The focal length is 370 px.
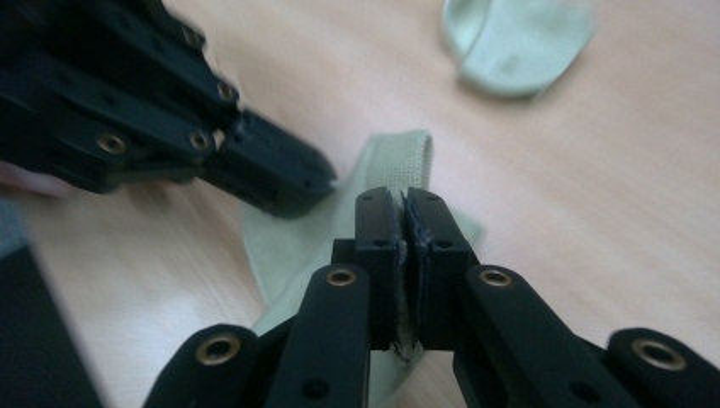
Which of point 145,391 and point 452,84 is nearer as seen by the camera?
point 145,391

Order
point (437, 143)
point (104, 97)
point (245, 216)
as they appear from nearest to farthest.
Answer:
point (104, 97), point (245, 216), point (437, 143)

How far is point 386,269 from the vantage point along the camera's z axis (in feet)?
0.249

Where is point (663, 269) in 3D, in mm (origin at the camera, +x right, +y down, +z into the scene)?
(123, 27, 148)

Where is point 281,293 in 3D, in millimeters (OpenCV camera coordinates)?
(-29, 33, 138)

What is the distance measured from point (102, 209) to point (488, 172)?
180mm

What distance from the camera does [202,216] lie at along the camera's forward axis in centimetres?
16.6

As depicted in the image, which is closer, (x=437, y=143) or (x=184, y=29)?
(x=184, y=29)

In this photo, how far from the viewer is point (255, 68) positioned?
0.216 m

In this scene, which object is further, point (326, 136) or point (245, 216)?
point (326, 136)

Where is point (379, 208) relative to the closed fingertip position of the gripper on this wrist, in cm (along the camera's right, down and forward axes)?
(-0.4, -0.5, -1.9)

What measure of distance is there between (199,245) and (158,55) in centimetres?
7.8

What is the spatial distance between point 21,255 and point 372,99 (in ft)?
0.585

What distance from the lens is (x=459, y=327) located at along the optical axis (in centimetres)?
7.7

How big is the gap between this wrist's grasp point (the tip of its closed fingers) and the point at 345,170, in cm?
7.0

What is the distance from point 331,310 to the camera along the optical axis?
6.2cm

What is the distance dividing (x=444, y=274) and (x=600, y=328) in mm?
100

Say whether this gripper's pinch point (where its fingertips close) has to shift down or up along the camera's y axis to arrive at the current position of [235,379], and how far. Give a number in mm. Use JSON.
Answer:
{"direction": "down", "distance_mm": 17}

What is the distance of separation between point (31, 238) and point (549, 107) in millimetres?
257

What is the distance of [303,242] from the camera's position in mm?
150

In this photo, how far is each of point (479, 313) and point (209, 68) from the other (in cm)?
11.8

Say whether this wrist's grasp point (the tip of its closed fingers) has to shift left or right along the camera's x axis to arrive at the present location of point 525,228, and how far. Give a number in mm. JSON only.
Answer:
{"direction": "right", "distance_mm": 63}

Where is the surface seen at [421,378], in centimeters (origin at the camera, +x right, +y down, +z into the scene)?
(2.0, 5.5, 11.6)

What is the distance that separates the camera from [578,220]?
0.160 metres

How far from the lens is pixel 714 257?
15.0 cm

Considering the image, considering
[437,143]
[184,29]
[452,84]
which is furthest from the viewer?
[452,84]

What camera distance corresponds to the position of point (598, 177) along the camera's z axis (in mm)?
171
